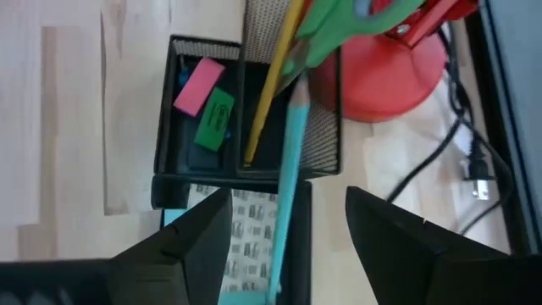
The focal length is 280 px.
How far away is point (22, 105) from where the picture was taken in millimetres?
210

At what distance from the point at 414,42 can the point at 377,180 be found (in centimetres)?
11.9

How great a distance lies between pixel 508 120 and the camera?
268 millimetres

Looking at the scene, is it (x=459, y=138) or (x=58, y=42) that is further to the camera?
(x=459, y=138)

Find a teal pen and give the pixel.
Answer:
(289, 161)

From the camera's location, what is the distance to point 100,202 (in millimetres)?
210

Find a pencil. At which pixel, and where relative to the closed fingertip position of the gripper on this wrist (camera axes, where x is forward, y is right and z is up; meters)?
[270,85], offset (0.068, -0.010, 0.060)

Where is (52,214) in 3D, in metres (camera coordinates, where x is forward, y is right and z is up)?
(0.203, -0.161, -0.048)

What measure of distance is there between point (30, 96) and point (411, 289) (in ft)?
0.90

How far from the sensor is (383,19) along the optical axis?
0.12 meters

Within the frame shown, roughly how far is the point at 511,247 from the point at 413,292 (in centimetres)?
28.6

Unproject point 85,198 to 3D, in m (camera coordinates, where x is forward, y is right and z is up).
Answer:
(0.209, -0.140, -0.037)

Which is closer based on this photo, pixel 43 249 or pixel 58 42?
pixel 43 249

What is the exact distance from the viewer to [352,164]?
25.2 centimetres

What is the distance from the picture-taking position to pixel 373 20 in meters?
0.12

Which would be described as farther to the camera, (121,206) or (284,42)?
(121,206)

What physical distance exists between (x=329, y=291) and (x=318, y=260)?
28 mm

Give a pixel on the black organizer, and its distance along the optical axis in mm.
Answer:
[163, 127], 201 mm

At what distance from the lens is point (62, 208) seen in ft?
0.67

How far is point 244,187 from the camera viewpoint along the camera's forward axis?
0.22 m
